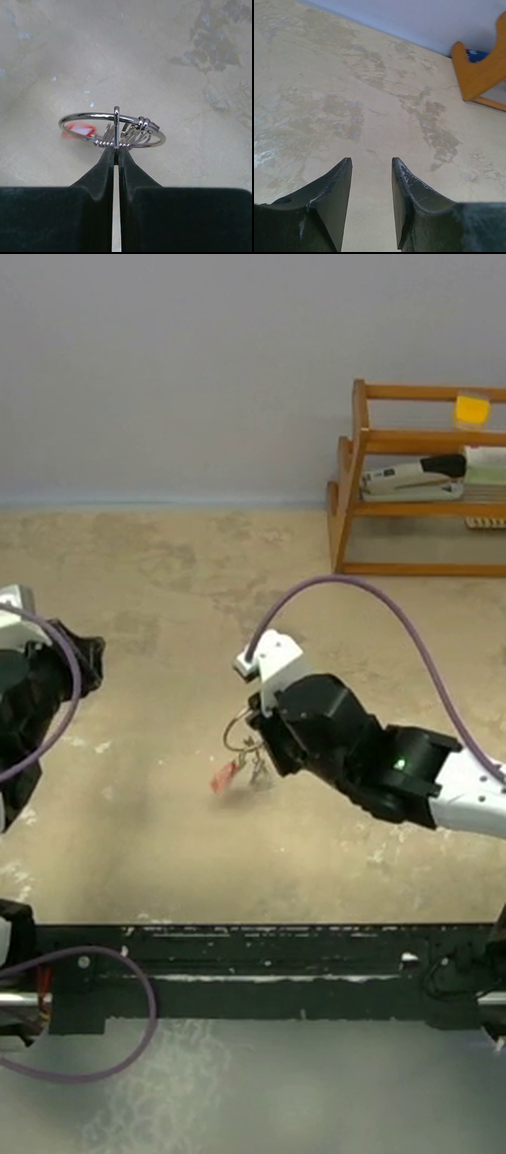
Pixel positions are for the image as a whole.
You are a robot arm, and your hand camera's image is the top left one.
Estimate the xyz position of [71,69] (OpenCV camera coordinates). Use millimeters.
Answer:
(-85, -89, 318)

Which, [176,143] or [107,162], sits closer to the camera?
[107,162]

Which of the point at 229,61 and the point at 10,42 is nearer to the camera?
the point at 10,42

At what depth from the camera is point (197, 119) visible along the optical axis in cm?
32.2

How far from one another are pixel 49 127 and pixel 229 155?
277mm

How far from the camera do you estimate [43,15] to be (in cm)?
32.6

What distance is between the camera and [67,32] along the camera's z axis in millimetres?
326

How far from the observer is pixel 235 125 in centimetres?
32.5

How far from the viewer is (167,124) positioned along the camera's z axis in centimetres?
31.8

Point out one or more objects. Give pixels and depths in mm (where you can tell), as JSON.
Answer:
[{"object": "table", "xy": [25, 52], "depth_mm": 316}, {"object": "keyring", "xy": [84, 115]}, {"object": "keys", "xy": [128, 135]}]

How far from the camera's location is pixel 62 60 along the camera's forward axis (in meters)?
0.319

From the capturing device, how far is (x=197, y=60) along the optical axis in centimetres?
33.5

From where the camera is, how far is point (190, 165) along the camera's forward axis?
1.026 ft

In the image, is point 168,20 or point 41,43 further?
point 168,20

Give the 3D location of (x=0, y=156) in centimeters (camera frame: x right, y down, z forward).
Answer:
(-18.5, 4.4, 29.4)

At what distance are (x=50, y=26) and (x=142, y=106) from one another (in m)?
0.194

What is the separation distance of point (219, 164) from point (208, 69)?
152mm

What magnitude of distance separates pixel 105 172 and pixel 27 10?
34.5 cm
